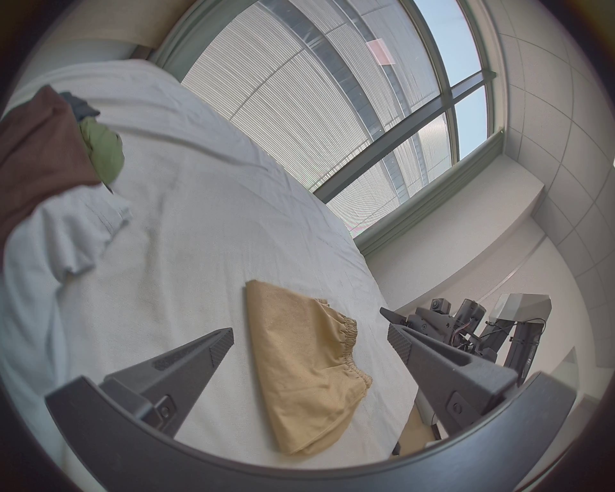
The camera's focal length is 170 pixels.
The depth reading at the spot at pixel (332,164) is 50 in.
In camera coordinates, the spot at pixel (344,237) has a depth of 46 in.
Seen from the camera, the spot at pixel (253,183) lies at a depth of 20 in.
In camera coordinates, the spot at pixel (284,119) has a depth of 37 in.
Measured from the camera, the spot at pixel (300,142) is 42 in away.
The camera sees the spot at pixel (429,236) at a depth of 67 in.
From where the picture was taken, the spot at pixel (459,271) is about 58 in away.
